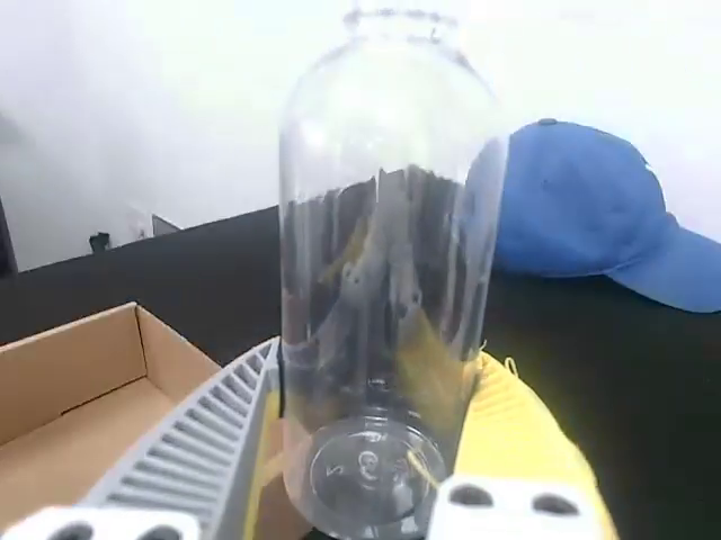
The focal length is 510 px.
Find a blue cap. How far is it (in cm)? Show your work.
Position in the image: (584, 213)
Edge pixels: (604, 274), (632, 146)
Apparent size = sqrt((632 - 604)^2 + (274 - 146)^2) = 131 px
Real size ≈ 12.8 cm
Depth = focal length * real size / apparent size = 510 * 12.8 / 131 = 49.8 cm
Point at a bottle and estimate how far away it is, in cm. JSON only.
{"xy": [391, 120], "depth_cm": 8.9}
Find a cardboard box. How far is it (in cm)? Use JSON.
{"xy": [86, 385], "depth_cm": 29.8}
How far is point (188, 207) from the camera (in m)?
1.174
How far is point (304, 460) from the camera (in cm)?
11.4
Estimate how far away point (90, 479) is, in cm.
25.5
